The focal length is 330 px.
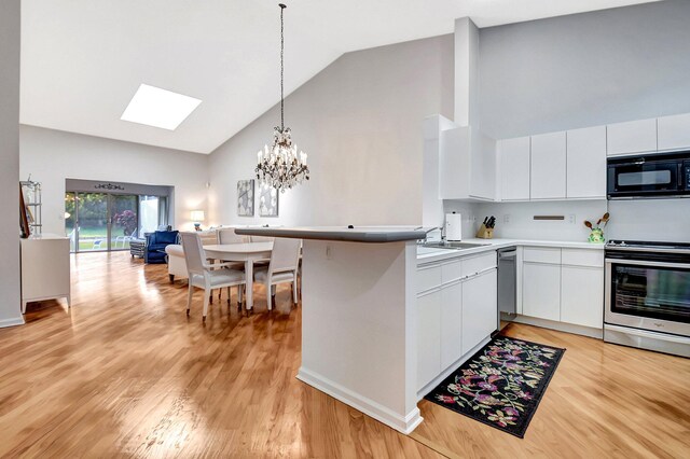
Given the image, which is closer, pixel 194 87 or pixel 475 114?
pixel 475 114

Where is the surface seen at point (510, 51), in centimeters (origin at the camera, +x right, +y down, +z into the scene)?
(203, -219, 408)

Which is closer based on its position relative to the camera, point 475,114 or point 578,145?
point 578,145

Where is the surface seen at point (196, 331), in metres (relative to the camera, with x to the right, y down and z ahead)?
(-1.44, 0.99, 3.22)

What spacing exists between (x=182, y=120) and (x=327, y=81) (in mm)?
3683

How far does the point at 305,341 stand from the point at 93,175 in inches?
342

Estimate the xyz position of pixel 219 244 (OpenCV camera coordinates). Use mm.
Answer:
(-1856, 215, 4914)

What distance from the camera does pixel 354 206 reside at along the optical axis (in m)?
6.05

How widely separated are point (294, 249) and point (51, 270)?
2750 millimetres

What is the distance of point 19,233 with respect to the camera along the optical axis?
347cm

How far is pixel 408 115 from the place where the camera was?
17.5ft

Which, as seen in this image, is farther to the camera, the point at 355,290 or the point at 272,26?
the point at 272,26

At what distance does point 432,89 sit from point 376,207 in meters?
2.02

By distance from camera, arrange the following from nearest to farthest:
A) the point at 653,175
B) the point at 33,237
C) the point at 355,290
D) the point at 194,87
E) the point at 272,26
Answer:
the point at 355,290, the point at 653,175, the point at 33,237, the point at 272,26, the point at 194,87

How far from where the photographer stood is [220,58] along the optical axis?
5.86 metres

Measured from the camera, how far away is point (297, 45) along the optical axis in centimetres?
573

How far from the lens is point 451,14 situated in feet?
13.6

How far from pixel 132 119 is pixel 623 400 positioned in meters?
9.21

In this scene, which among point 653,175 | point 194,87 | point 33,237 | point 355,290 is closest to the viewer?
point 355,290

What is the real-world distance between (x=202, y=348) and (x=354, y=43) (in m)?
5.24

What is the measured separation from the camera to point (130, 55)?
5410 millimetres

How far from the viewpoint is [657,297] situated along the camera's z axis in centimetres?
276

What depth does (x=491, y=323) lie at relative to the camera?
291cm
